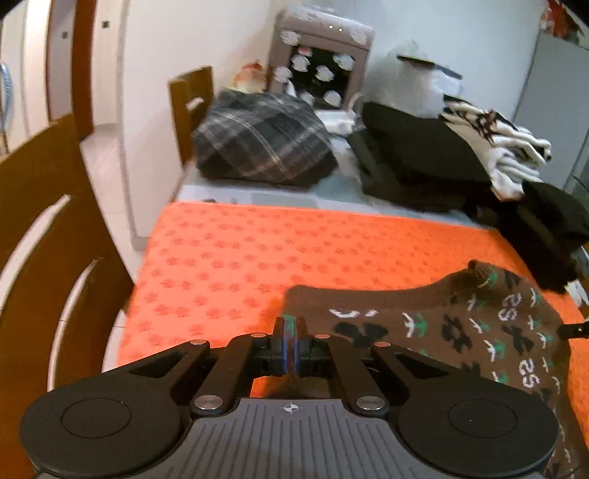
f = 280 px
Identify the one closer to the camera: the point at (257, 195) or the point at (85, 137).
the point at (257, 195)
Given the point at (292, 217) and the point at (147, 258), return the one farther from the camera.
The point at (292, 217) is further away.
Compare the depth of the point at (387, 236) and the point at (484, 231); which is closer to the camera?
The point at (387, 236) is closer.
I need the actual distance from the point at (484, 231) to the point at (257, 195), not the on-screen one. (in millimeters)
It comes to 453 millimeters.
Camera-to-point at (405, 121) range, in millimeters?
Approximately 425 millimeters.
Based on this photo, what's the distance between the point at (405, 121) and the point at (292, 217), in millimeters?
Looks like 293 millimeters.
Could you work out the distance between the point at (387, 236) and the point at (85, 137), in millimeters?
About 3221 millimeters, straight-line.
